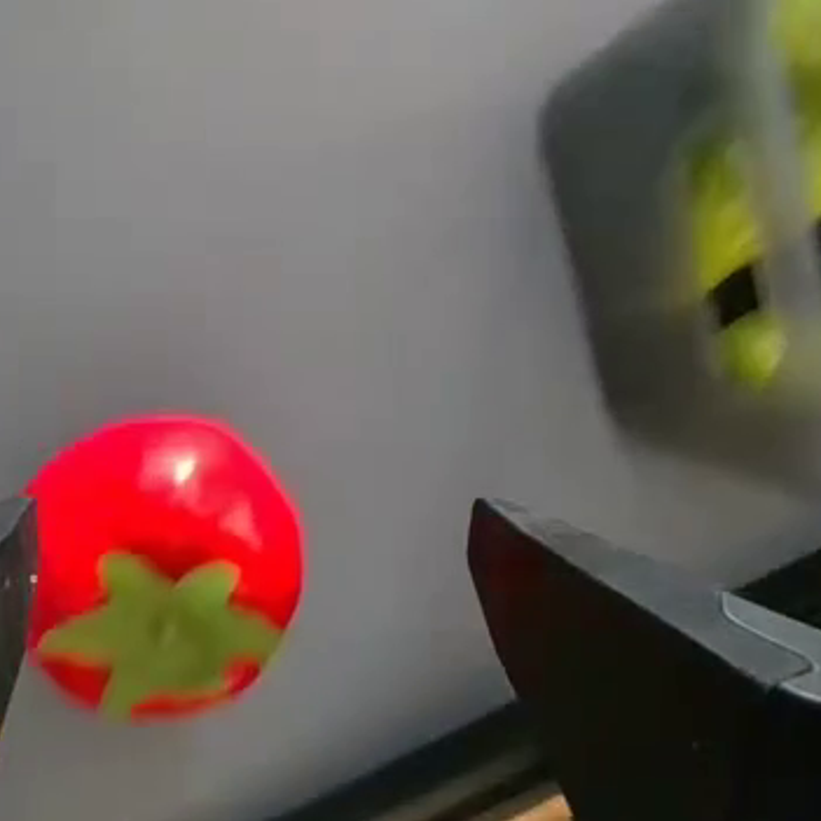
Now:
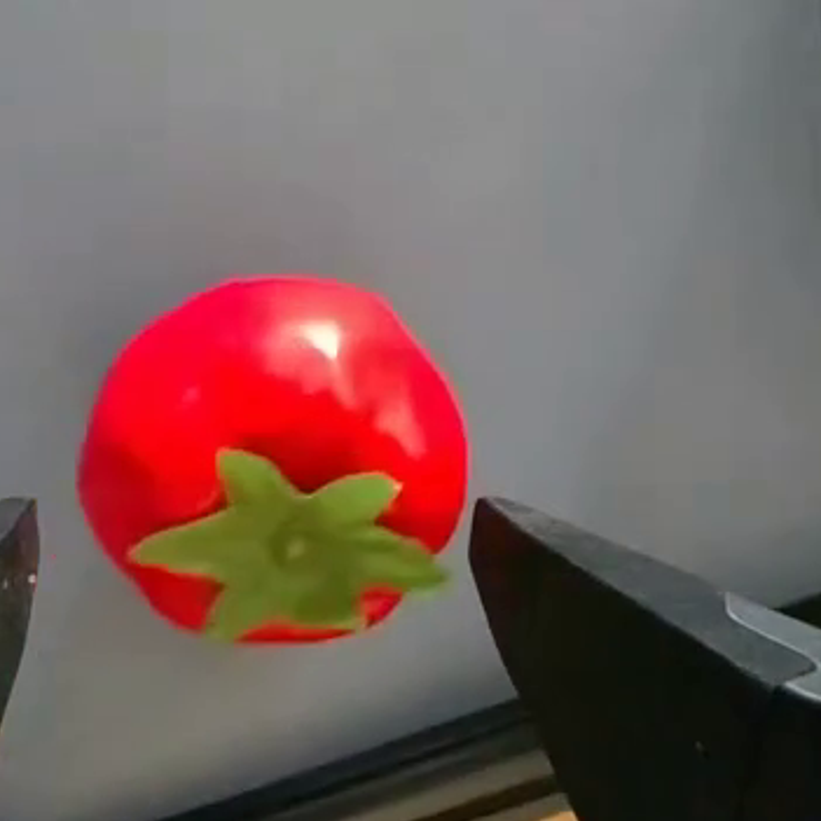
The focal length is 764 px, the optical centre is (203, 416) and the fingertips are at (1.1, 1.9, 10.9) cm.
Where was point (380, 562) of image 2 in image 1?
[237, 637]
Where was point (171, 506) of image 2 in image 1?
[69, 602]
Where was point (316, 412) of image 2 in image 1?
[176, 519]
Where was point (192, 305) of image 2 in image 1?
[87, 443]
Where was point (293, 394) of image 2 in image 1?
[160, 506]
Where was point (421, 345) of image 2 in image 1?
[263, 464]
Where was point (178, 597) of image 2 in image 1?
[81, 677]
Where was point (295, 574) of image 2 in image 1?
[171, 651]
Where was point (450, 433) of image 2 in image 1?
[283, 531]
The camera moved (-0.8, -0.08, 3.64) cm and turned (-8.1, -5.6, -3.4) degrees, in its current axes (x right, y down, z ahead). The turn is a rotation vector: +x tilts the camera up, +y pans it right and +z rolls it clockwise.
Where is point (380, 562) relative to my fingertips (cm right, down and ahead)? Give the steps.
Same point in image 1: (237, 637)
Lens distortion: small
With the camera's turn undone = (237, 637) rotated by (8.1, 5.6, 3.4) degrees = (301, 529)
Shift in x = 301 - 380 = -79 px
Pixels from centre = 301 - 203 = 98 px
Depth = (focal length × move right - pixels from centre × move ahead) / shift = (764 × (-0.8) - 98 × 3.64) / (-79) = (-611.2 - 356.72) / (-79) = -967.92 / (-79) = 12.3 cm
Right of the camera = (x - centre x) × depth / focal length = (380 - 203) × 12.3 / 764 = 2.8 cm
Down from the camera = (y - centre y) × depth / focal length = (562 - 416) × 12.3 / 764 = 2.4 cm
Offset = (right, down, depth) - fingertips = (2.8, 2.4, 12.3) - (1.1, 1.9, 10.9) = (1.7, 0.5, 1.4) cm
Between the fingers? maybe
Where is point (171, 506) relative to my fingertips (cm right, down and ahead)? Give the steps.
Same point in image 1: (69, 602)
Lens distortion: small
With the camera's turn undone = (69, 602) rotated by (8.1, 5.6, 3.4) degrees = (140, 483)
Shift in x = 140 - 171 = -31 px
Pixels from centre = 140 - 203 = -63 px
Depth = (focal length × move right - pixels from centre × move ahead) / shift = (764 × (-0.8) - (-63) × 3.64) / (-31) = (-611.2 - (-229.32)) / (-31) = -381.88 / (-31) = 12.3 cm
Right of the camera = (x - centre x) × depth / focal length = (171 - 203) × 12.3 / 764 = -0.5 cm
Down from the camera = (y - centre y) × depth / focal length = (506 - 416) × 12.3 / 764 = 1.4 cm
Offset = (right, down, depth) - fingertips = (-0.5, 1.4, 12.3) - (1.1, 1.9, 10.9) = (-1.6, -0.5, 1.4) cm
Between the fingers? maybe
